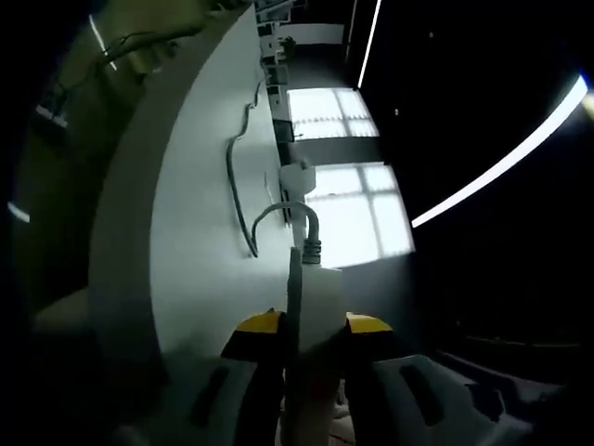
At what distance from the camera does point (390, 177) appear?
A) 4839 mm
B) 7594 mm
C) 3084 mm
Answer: C) 3084 mm
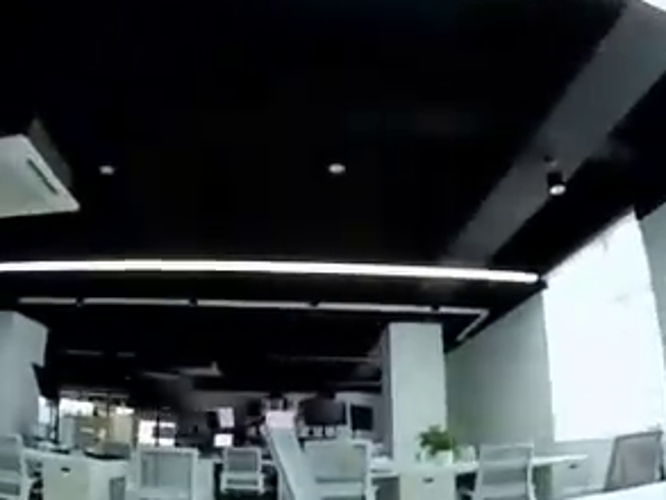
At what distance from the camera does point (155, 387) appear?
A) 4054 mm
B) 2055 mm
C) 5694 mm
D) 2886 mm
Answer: A) 4054 mm
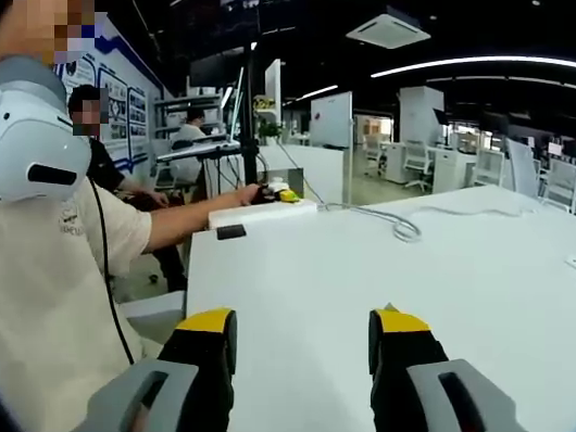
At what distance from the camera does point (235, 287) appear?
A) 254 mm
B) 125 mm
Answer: A) 254 mm
